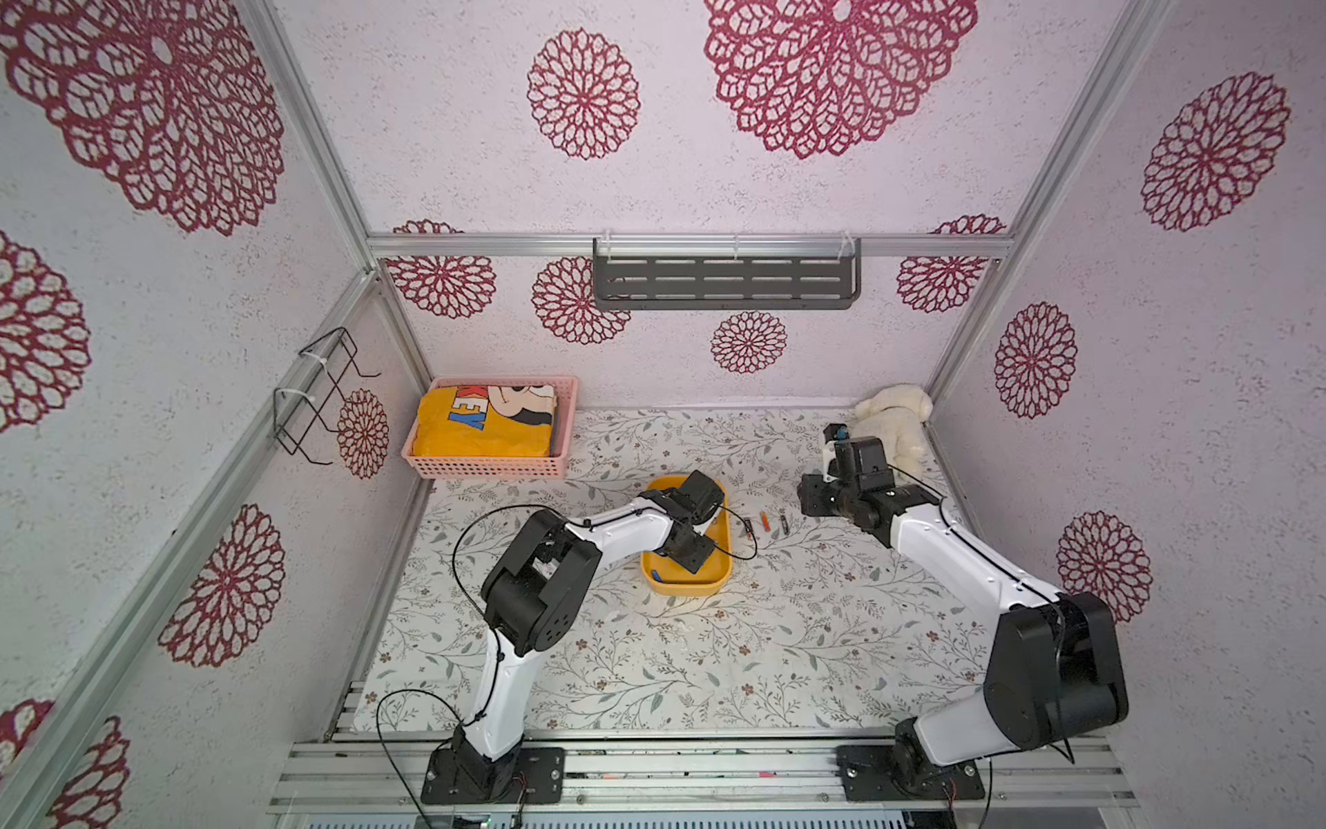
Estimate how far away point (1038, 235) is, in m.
0.918
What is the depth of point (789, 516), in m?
1.056
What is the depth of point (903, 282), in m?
1.042
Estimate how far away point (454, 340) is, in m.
1.127
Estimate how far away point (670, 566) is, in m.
0.933
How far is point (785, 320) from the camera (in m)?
1.112
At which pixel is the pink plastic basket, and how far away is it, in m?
(463, 426), 1.097 m
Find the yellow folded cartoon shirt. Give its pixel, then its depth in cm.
(517, 420), 112.4 cm
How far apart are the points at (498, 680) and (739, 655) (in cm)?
43.5
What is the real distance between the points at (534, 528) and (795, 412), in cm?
85.1
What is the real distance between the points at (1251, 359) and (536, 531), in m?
0.841
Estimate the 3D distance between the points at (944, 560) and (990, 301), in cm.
72.7
